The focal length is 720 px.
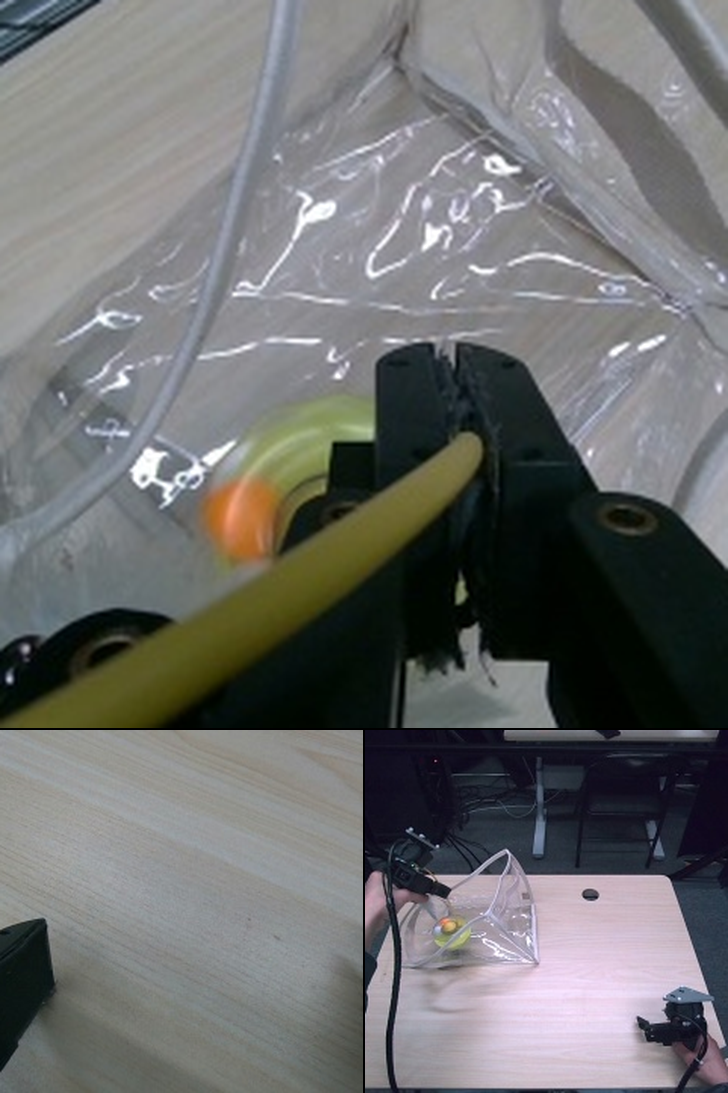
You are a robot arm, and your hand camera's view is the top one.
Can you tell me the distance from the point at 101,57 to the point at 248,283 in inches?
5.73

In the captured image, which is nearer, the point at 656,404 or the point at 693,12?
the point at 693,12

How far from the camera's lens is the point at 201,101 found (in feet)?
1.19

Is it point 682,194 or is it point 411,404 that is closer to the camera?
point 411,404

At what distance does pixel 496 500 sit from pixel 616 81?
0.477ft

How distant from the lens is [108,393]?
32.3cm

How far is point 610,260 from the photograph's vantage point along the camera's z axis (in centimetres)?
34.2

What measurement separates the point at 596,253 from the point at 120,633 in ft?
1.05

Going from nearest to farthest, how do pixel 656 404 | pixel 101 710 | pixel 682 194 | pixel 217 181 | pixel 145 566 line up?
pixel 101 710, pixel 682 194, pixel 145 566, pixel 656 404, pixel 217 181

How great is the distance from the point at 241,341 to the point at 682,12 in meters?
0.23

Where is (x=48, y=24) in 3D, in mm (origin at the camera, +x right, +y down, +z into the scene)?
(-493, -531, 1140)

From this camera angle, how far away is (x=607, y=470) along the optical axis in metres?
0.32

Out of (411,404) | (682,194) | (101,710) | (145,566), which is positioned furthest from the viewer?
(145,566)

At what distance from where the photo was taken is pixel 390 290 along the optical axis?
0.34 m

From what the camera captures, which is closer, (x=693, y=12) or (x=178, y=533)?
(x=693, y=12)

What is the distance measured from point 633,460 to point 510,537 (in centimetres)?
26.3

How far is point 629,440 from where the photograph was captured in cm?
32.2

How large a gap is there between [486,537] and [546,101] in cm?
33.0

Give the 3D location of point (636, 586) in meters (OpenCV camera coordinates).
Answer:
(0.024, 0.019, 0.062)

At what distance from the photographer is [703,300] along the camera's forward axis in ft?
1.11

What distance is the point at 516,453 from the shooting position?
0.08m

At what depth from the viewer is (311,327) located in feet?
1.09

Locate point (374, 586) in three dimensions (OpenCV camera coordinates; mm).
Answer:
(1, 21, 67)
